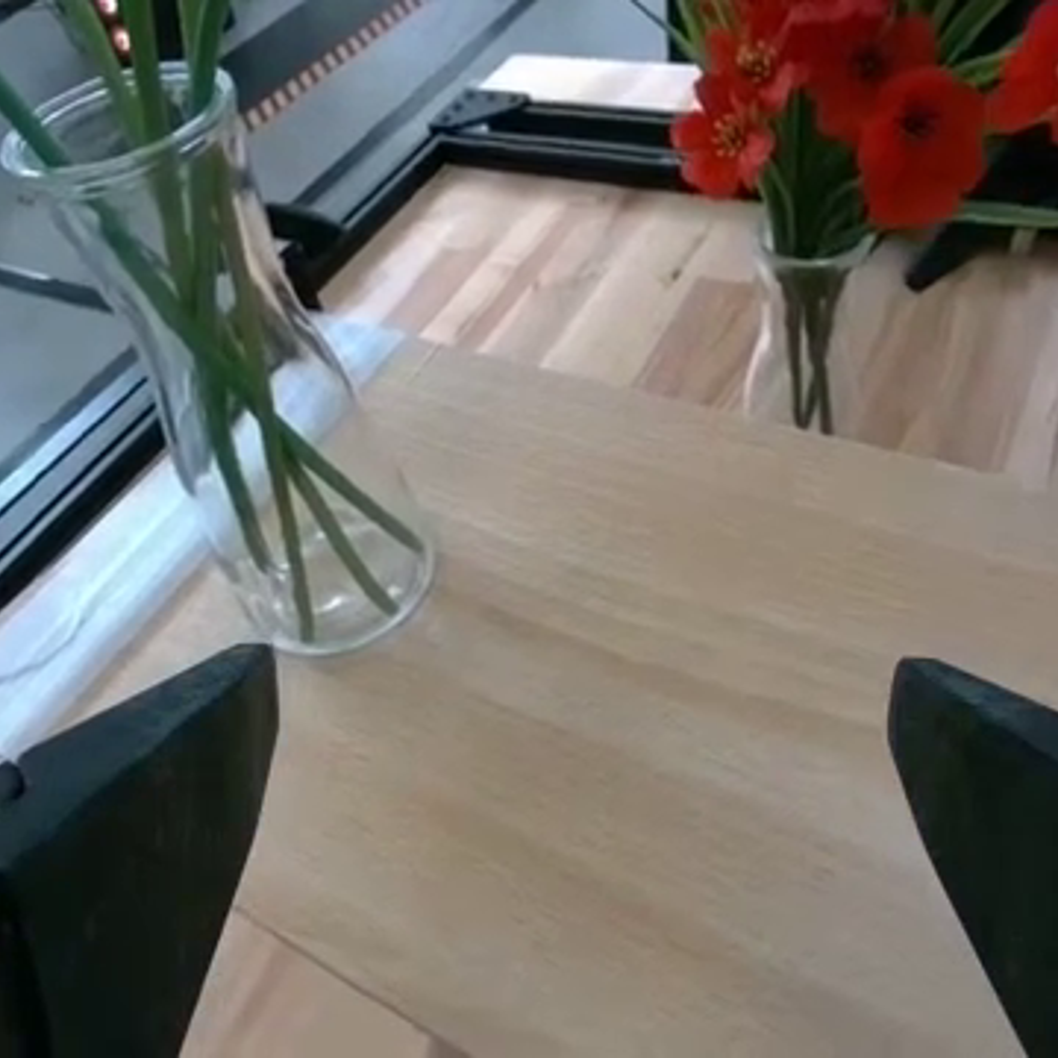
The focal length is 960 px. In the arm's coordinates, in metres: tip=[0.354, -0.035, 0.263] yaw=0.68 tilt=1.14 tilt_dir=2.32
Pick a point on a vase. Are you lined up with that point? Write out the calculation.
Vase: pixel (312, 524)
Spot straight below the gripper: (642, 1036)
Error right in the image: about -0.073 m
Error up in the image: about 0.112 m
Image right, in the arm's axes = (cos(yaw), sin(yaw)) = (cos(0.68), sin(0.68)) = (0.778, 0.629)
Image up, in the arm's axes = (-sin(yaw), cos(yaw)) = (-0.629, 0.778)
Move = error right * image right + error up * image up = -0.073 * (0.778, 0.629) + 0.112 * (-0.629, 0.778) = (-0.127, 0.041) m
New position = tip + move = (0.354, -0.035) + (-0.127, 0.041) = (0.227, 0.006) m
Distance to move = sqrt((-0.127)^2 + 0.041^2) = 0.133 m
Lined up (within 0.02 m)? 0.133 >= 0.02, so no
